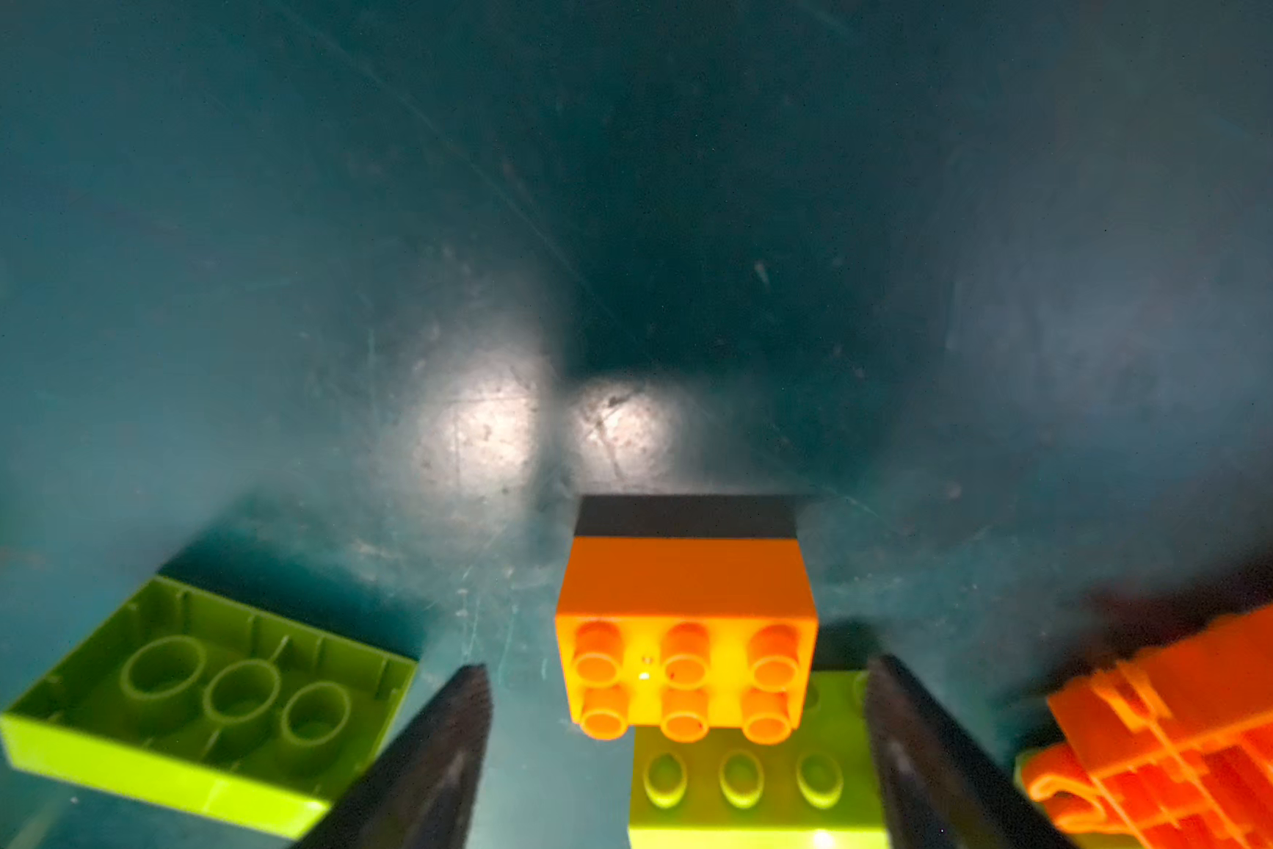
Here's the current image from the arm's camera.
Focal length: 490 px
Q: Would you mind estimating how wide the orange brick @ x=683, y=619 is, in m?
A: My estimate is 0.048 m.
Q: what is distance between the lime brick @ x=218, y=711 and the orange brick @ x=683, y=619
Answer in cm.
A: 10.4 cm or so.
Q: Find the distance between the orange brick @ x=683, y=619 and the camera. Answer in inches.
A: Its depth is about 3.6 in.
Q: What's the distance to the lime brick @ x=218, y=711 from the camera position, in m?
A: 0.107 m.
